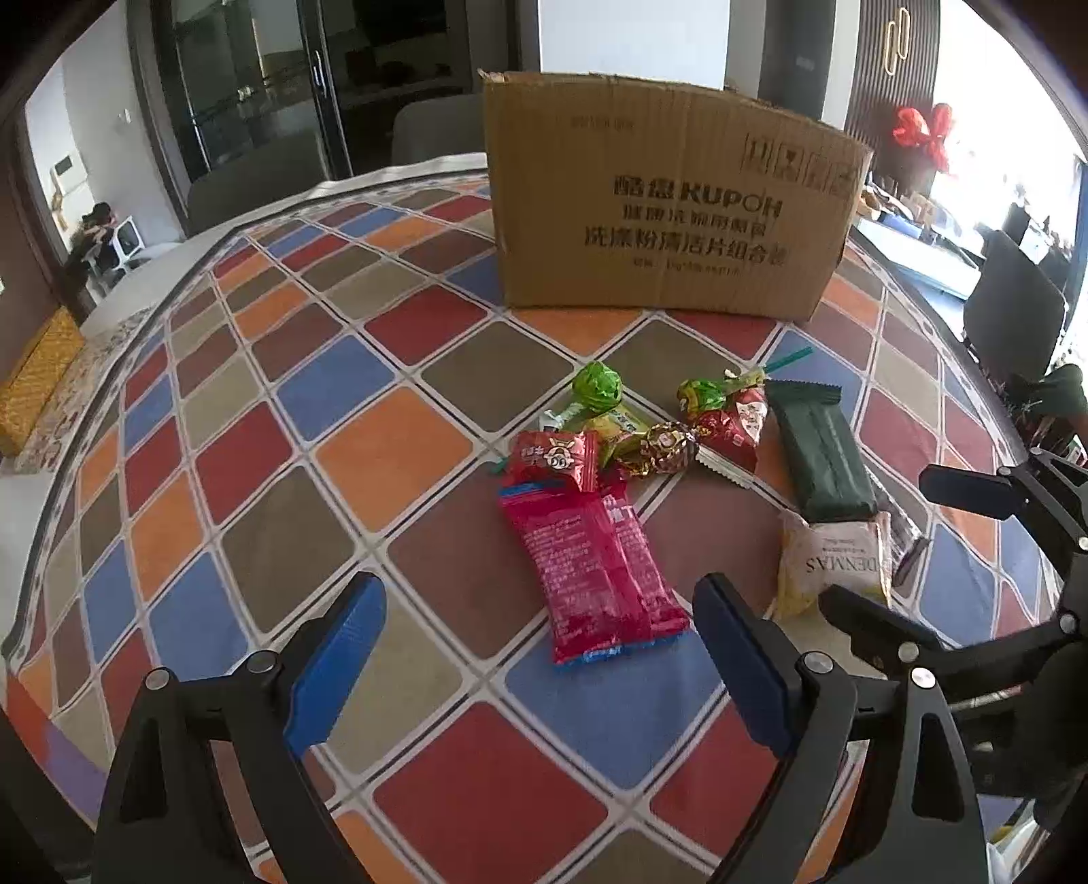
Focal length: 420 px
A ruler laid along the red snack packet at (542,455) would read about 4 cm.
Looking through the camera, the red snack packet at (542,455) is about 18 cm away.
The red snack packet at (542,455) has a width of 2 cm.
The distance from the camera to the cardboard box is 19 cm.
